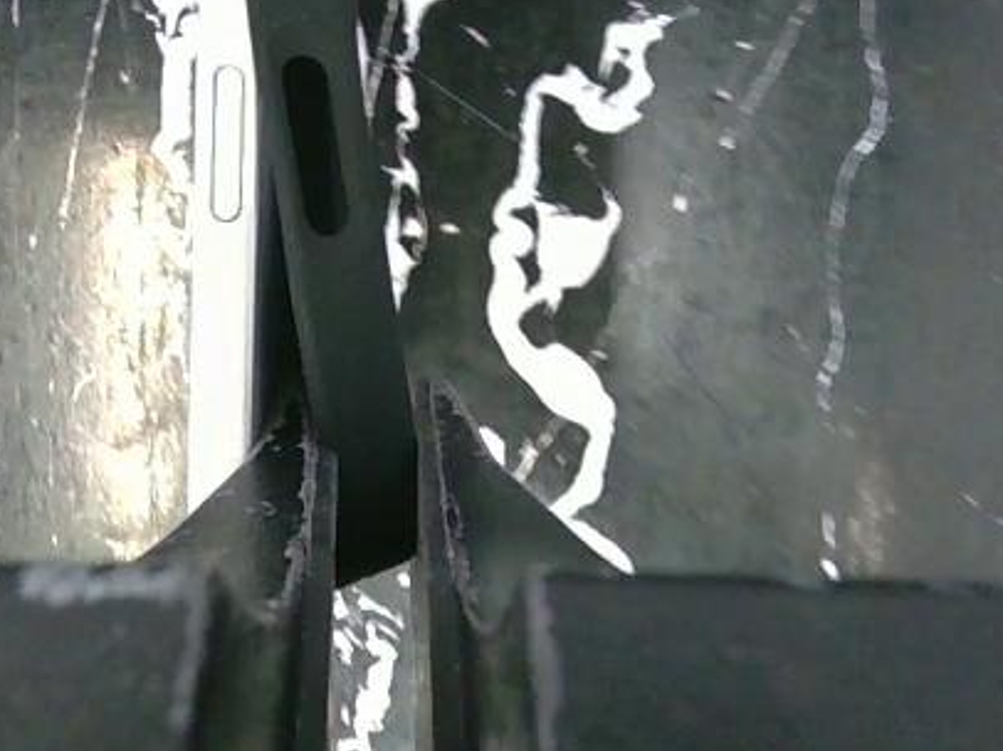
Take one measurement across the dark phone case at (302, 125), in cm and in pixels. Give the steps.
Actual span ≈ 1.1 cm
Opposite edges: (265, 129), (366, 119)
Span in pixels = sqrt((366 - 265)^2 + (129 - 119)^2) = 101 px
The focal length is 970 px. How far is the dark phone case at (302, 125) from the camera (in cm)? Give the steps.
Distance from the camera = focal length * actual span / span in pixels = 970 * 1.1 / 101 = 10.6 cm
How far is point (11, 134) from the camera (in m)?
0.193
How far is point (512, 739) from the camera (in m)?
0.050
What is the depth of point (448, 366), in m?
0.193
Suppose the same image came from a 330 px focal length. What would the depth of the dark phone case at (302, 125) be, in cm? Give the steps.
Distance from the camera = focal length * actual span / span in pixels = 330 * 1.1 / 101 = 3.6 cm
